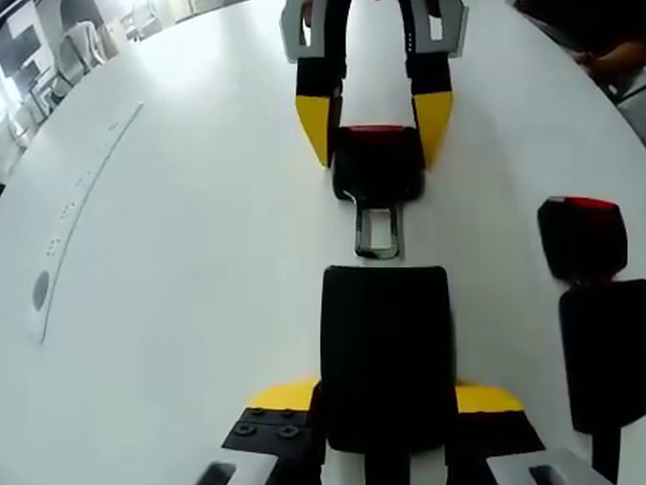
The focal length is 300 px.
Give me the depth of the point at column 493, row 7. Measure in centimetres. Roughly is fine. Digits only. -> 34
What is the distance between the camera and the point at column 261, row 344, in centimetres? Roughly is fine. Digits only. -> 14
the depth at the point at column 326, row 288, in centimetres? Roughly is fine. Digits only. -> 12
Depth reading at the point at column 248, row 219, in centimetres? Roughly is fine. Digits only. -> 18
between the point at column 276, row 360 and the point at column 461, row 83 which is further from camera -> point at column 461, row 83
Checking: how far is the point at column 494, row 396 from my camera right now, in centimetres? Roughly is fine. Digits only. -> 8
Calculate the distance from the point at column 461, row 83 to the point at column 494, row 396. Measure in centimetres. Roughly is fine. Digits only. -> 25
